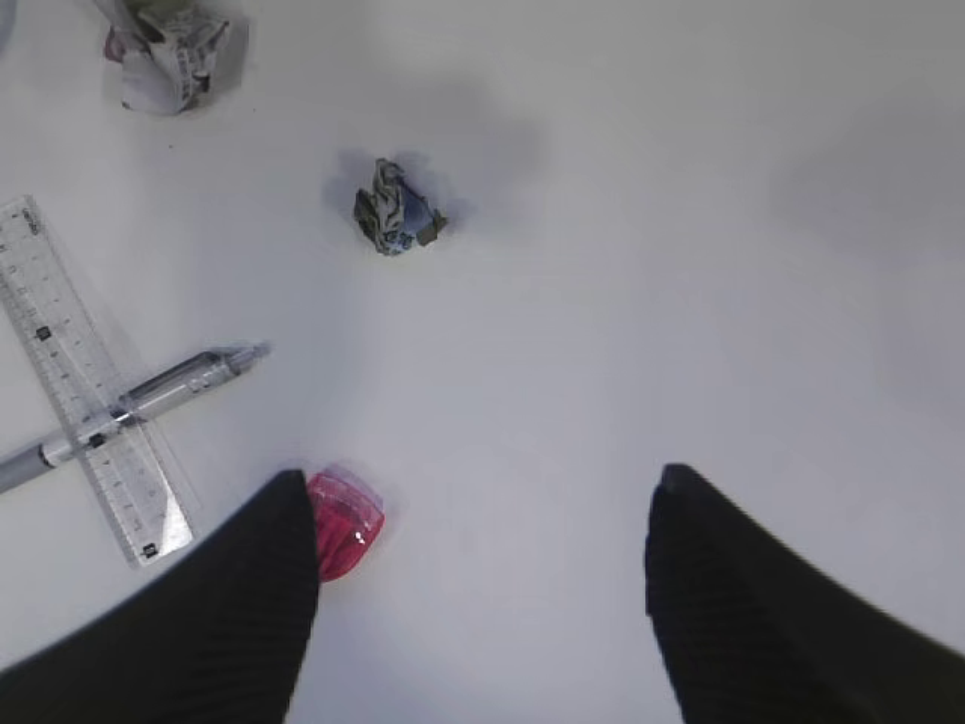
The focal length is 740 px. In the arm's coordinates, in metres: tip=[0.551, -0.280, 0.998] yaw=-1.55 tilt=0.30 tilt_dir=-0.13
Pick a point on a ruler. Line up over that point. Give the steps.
Ruler: at (76, 368)
Where the gripper would land: (448, 330)
Offset right in the picture ≈ -0.156 m
Offset up in the picture ≈ -0.013 m
Picture right, in the arm's axes = (cos(yaw), sin(yaw)) = (cos(-1.55), sin(-1.55)) = (0.021, -1.000)
Picture up, in the arm's axes = (-sin(yaw), cos(yaw)) = (1.000, 0.021)
Move = offset right * picture right + offset up * picture up = -0.156 * (0.021, -1.000) + (-0.013) * (1.000, 0.021) = (-0.016, 0.156) m
New position = tip + move = (0.551, -0.280) + (-0.016, 0.156) = (0.535, -0.124) m
Distance to move = sqrt((-0.016)^2 + 0.156^2) = 0.157 m
Lined up before moving (within 0.02 m)? 0.157 >= 0.02, so no
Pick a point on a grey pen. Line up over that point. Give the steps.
Grey pen: at (213, 368)
Where the gripper would land: (448, 330)
Offset right in the picture ≈ -0.099 m
Offset up in the picture ≈ -0.013 m
Picture right, in the arm's axes = (cos(yaw), sin(yaw)) = (cos(-1.55), sin(-1.55)) = (0.021, -1.000)
Picture up, in the arm's axes = (-sin(yaw), cos(yaw)) = (1.000, 0.021)
Move = offset right * picture right + offset up * picture up = -0.099 * (0.021, -1.000) + (-0.013) * (1.000, 0.021) = (-0.015, 0.099) m
New position = tip + move = (0.551, -0.280) + (-0.015, 0.099) = (0.536, -0.181) m
Distance to move = sqrt((-0.015)^2 + 0.099^2) = 0.100 m
Lined up before moving (within 0.02 m)? 0.100 >= 0.02, so no
